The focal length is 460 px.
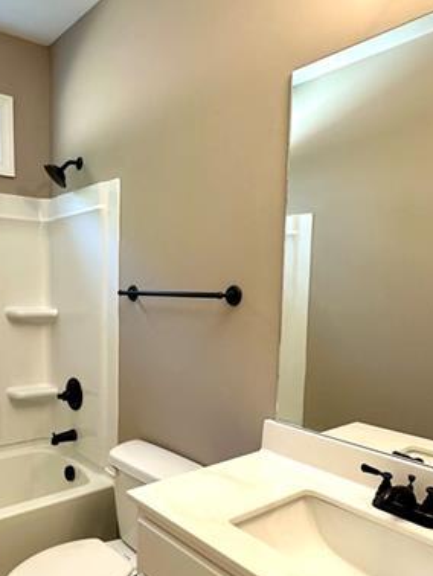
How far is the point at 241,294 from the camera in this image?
5.06 ft

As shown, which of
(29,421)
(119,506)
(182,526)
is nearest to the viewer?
(182,526)

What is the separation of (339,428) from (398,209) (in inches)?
22.5

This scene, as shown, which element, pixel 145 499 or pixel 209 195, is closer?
pixel 145 499

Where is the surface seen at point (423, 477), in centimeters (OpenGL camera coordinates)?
(45, -44, -108)

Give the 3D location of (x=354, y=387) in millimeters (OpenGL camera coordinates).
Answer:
(350, -274, -1269)

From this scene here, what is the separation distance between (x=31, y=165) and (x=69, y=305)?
0.80 meters

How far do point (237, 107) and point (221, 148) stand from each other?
13 cm

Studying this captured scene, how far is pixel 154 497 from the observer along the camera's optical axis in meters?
1.01

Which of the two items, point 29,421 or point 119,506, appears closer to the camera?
point 119,506

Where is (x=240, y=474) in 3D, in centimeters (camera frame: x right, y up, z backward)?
(5, -49, -119)

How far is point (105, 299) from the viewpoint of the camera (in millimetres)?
2091

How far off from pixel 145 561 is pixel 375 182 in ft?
3.53

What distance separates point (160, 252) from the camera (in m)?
1.82

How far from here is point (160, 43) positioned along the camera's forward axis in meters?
1.85

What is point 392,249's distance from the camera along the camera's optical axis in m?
1.21

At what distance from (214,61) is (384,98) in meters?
0.64

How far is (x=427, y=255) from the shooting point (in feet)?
3.77

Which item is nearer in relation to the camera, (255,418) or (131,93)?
(255,418)

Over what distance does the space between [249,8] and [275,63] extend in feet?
0.72

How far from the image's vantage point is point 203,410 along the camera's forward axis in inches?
64.9

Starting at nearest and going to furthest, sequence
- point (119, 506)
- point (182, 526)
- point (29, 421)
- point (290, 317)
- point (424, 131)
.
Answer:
point (182, 526)
point (424, 131)
point (290, 317)
point (119, 506)
point (29, 421)

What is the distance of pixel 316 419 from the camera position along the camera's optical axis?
132 cm
